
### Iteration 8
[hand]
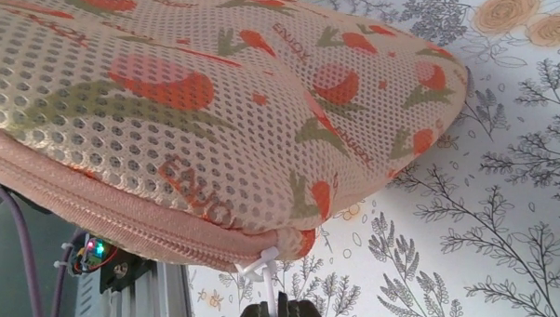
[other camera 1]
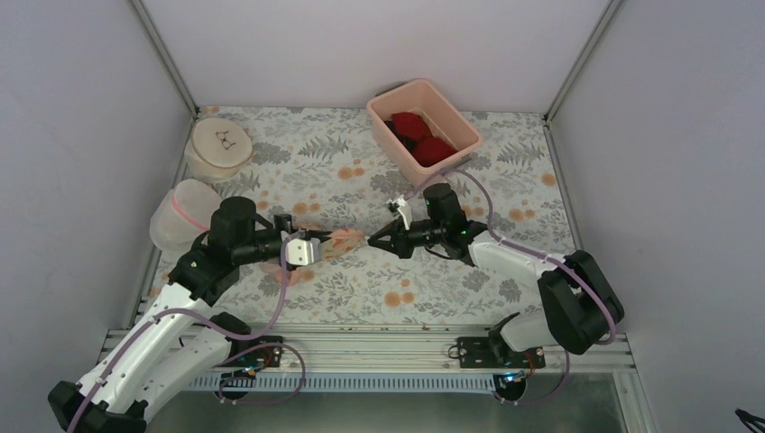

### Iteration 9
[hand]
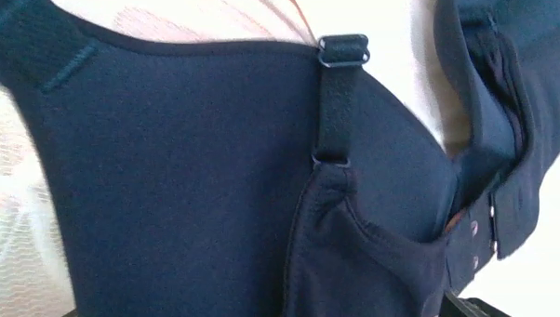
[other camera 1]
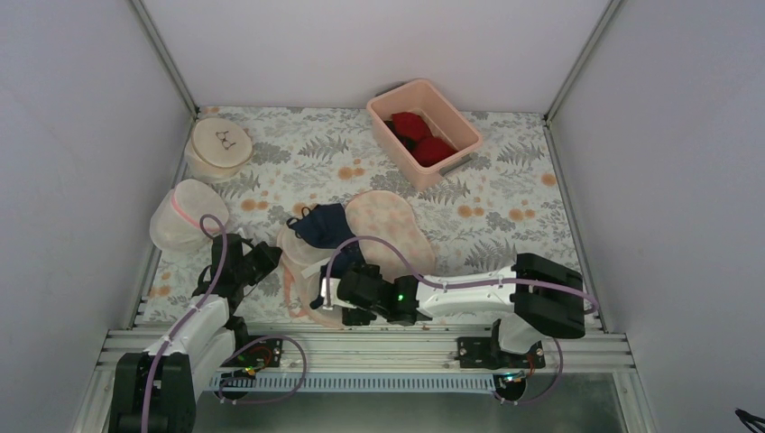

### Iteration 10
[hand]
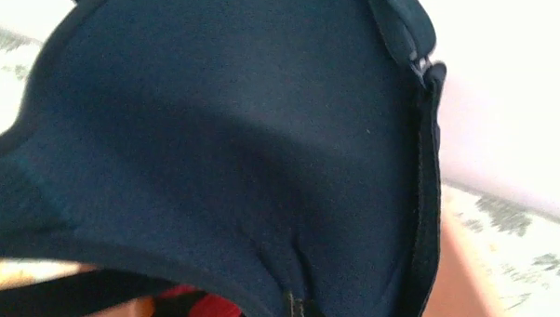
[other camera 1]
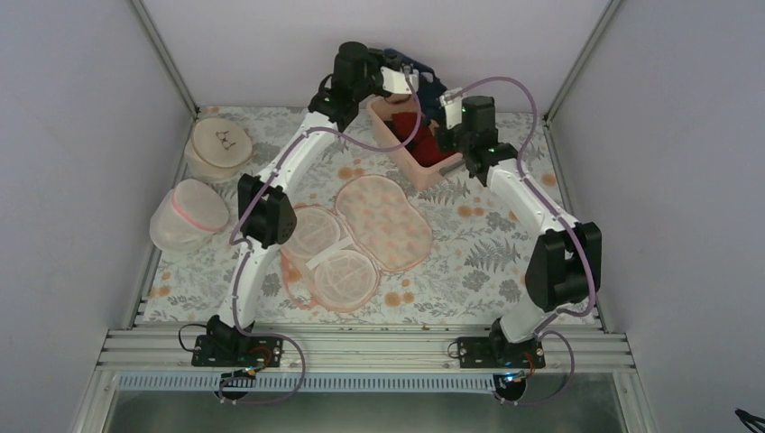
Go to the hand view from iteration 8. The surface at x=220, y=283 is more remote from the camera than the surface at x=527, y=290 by 12 cm.
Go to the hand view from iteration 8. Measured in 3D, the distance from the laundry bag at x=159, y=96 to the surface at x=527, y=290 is 19 cm.
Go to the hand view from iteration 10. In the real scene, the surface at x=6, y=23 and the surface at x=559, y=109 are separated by 59 cm, point to point.
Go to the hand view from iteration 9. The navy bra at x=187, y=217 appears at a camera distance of 12 cm.
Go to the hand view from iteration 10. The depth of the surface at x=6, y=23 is 49 cm.
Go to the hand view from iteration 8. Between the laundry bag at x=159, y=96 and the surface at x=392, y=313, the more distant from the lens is the surface at x=392, y=313.
